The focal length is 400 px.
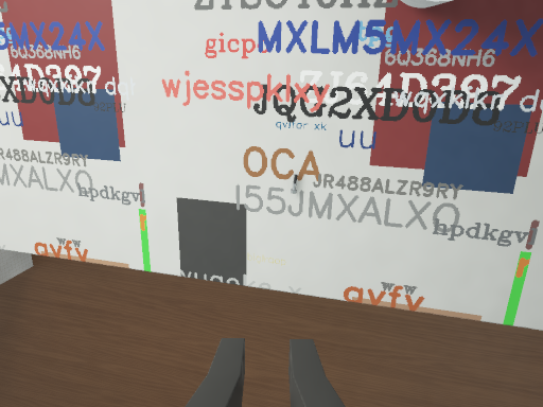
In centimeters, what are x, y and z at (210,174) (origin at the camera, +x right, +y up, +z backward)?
(-5.6, 2.7, -36.5)

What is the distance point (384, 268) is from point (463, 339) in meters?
1.038

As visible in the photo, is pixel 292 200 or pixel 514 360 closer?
pixel 292 200

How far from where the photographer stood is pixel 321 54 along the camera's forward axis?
0.310 meters

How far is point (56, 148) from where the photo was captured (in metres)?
0.397

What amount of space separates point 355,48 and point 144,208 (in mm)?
244

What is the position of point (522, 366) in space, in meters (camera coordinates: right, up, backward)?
(0.748, -0.485, -1.180)

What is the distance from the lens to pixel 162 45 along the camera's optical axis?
1.111 feet

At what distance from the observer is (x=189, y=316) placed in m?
1.427

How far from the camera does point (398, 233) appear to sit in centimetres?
33.9

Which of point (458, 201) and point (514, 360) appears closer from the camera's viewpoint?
point (458, 201)

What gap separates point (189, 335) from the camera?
145.4 cm

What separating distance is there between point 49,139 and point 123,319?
1.269 meters

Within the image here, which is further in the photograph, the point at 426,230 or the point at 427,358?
the point at 427,358

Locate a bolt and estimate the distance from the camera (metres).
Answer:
[294, 184], 0.344 metres

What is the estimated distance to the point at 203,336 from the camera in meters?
1.440

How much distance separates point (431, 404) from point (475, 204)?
1.233 m

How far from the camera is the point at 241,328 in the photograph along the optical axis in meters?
1.387
